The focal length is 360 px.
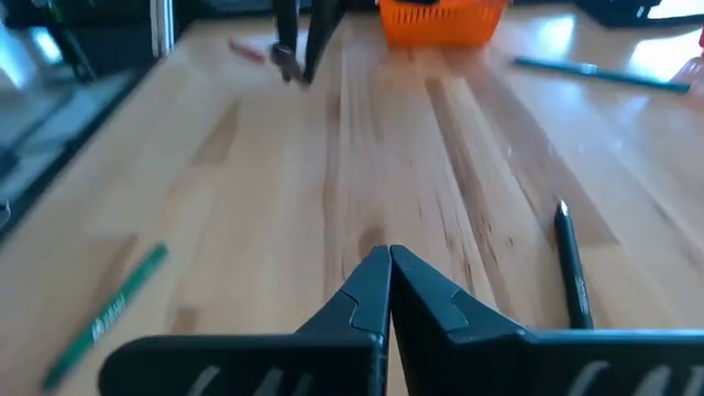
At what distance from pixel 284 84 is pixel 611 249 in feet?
1.074

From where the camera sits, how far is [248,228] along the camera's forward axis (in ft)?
0.785

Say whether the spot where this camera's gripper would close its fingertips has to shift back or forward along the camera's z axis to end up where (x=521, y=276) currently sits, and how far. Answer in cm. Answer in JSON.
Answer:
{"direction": "forward", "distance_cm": 9.4}

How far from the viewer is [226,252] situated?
0.225 metres

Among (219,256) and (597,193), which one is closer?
(219,256)

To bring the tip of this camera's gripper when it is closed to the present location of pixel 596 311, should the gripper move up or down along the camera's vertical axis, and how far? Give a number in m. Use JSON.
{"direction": "down", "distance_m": 0.042}

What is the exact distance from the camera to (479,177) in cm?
26.5

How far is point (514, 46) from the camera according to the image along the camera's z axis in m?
0.429

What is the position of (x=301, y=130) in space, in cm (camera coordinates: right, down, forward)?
(-5.1, -6.1, 32.1)

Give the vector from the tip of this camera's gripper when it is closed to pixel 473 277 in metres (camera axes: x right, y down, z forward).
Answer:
(0.055, 0.027, 0.096)

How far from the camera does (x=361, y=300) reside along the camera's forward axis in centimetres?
7.0

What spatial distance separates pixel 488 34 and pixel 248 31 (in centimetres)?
32.5

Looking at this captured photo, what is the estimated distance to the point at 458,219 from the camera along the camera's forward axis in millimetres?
237

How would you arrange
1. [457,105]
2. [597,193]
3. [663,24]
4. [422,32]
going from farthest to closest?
[663,24] → [422,32] → [457,105] → [597,193]

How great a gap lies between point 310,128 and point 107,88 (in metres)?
0.259

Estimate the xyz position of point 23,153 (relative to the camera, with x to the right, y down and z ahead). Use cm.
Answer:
(-28.2, -3.7, 29.7)

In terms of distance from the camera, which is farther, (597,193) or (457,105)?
(457,105)

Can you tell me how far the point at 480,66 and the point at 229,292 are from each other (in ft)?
1.137

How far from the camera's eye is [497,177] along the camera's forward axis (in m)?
0.264

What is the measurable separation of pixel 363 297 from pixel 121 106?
400 millimetres

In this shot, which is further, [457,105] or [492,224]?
[457,105]

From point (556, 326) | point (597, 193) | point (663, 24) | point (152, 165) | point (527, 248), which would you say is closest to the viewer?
point (556, 326)

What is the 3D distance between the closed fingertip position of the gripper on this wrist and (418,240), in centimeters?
12.0

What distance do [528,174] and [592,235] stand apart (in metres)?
0.063

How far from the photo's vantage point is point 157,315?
196 millimetres

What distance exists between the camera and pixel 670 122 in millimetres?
304

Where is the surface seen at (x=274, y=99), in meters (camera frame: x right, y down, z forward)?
(-0.086, -0.100, 0.362)
